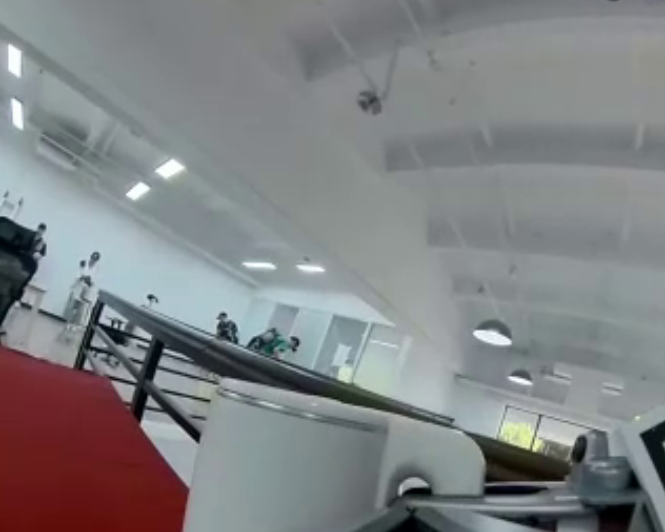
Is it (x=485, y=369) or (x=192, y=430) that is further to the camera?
(x=485, y=369)

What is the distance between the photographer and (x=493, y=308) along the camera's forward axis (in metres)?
5.281

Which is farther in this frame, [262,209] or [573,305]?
[573,305]

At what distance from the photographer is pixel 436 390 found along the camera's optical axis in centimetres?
545.6

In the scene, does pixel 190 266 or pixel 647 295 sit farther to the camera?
pixel 190 266

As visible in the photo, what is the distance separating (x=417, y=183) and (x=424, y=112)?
42.40 inches

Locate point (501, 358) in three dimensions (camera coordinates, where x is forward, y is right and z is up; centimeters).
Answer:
(537.1, 324.2, -169.4)

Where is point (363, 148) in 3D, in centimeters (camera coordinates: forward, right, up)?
(356.6, 30.4, 130.7)

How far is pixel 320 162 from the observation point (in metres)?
3.256

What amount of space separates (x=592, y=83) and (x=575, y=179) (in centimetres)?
105.8

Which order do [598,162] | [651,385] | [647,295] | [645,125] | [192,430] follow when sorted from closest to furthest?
[192,430]
[645,125]
[598,162]
[647,295]
[651,385]

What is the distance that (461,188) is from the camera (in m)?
3.633

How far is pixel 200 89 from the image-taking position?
236.4 cm

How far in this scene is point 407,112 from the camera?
3053 mm

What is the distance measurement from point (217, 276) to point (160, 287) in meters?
1.053

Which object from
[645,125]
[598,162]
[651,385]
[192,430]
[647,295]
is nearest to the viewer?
[192,430]

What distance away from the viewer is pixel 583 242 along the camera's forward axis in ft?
10.499

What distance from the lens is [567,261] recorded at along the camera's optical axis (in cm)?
341.0

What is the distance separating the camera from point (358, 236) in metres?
3.731

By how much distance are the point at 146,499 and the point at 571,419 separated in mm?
6502

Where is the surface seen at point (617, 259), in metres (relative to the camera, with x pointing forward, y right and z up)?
(2.871, 3.252, 0.265)

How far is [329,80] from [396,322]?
3.258 m

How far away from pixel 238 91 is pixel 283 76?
476 millimetres
